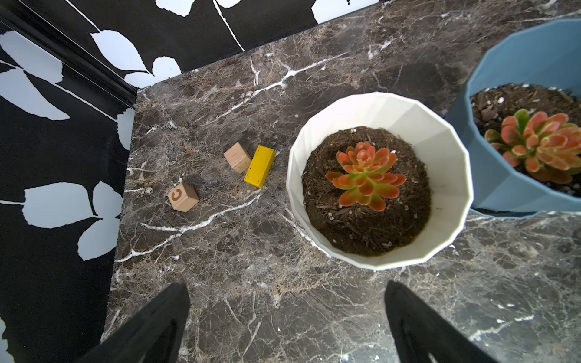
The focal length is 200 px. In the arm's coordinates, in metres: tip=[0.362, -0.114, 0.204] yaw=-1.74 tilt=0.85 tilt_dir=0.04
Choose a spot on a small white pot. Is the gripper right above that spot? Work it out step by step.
Small white pot: pixel (388, 111)
Going straight down, the gripper lands at: (319, 269)
Offset right in the picture ≈ 0.082 m
Offset up in the picture ≈ 0.134 m
Picture right, in the arm's axes = (cos(yaw), sin(yaw)) = (cos(-1.74), sin(-1.74)) = (-0.168, -0.986)
Picture up, in the arm's axes = (-sin(yaw), cos(yaw)) = (0.986, -0.168)
Move = offset right × picture right + offset up × picture up = 0.082 × (-0.168, -0.986) + 0.134 × (0.986, -0.168) = (0.118, -0.103) m
Target = tip + move = (0.362, -0.114) + (0.118, -0.103) = (0.480, -0.217) m
Length of the move = √(0.118² + (-0.103)²) = 0.157 m
Lined up (within 0.02 m)? 0.157 ≥ 0.02, so no
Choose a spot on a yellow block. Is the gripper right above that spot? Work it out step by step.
Yellow block: pixel (261, 164)
Going straight down, the gripper lands at: (319, 269)
Offset right in the picture ≈ -0.079 m
Offset up in the picture ≈ 0.141 m
Picture right, in the arm's axes = (cos(yaw), sin(yaw)) = (cos(-1.74), sin(-1.74)) = (-0.168, -0.986)
Picture up, in the arm's axes = (-sin(yaw), cos(yaw)) = (0.986, -0.168)
Move = offset right × picture right + offset up × picture up = -0.079 × (-0.168, -0.986) + 0.141 × (0.986, -0.168) = (0.152, 0.054) m
Target = tip + move = (0.362, -0.114) + (0.152, 0.054) = (0.514, -0.060) m
Length of the move = √(0.152² + 0.054²) = 0.161 m
Lined up (within 0.02 m)? 0.161 ≥ 0.02, so no
